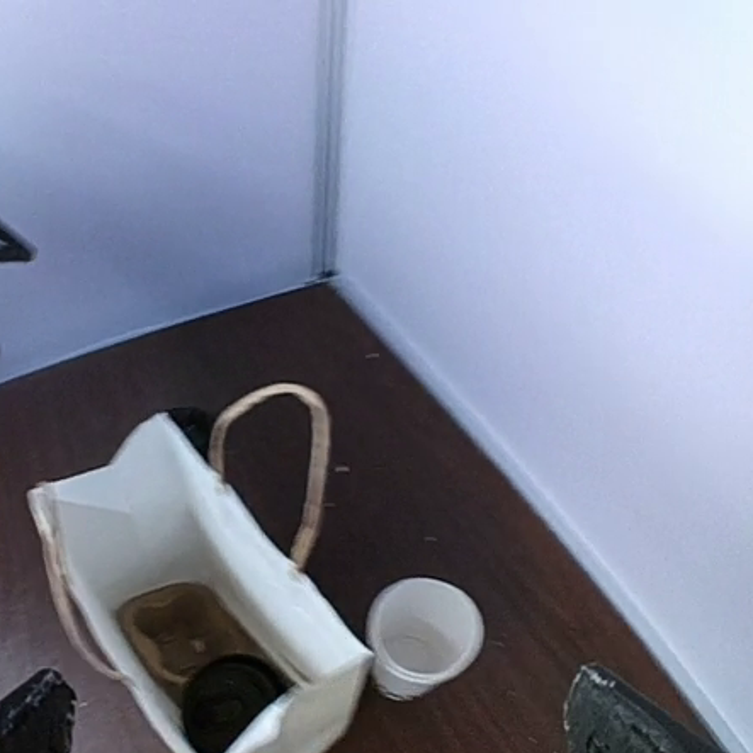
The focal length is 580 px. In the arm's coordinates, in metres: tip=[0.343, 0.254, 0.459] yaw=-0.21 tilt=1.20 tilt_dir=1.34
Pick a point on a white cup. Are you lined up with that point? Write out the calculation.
White cup: pixel (427, 629)
Where the gripper would land, going straight down: below the picture
Gap right in the picture ≈ 0.107 m
Gap up in the picture ≈ 0.164 m
Picture right, in the arm's axes = (cos(yaw), sin(yaw)) = (cos(-0.21), sin(-0.21)) = (0.978, -0.208)
Picture up, in the arm's axes = (-sin(yaw), cos(yaw)) = (0.208, 0.978)
Move = gap right × picture right + gap up × picture up = 0.107 × (0.978, -0.208) + 0.164 × (0.208, 0.978) = (0.139, 0.138) m
New position = tip + move = (0.343, 0.254) + (0.139, 0.138) = (0.482, 0.392) m
Length of the move = √(0.139² + 0.138²) = 0.196 m
Lined up (within 0.02 m)? 0.196 ≥ 0.02, so no
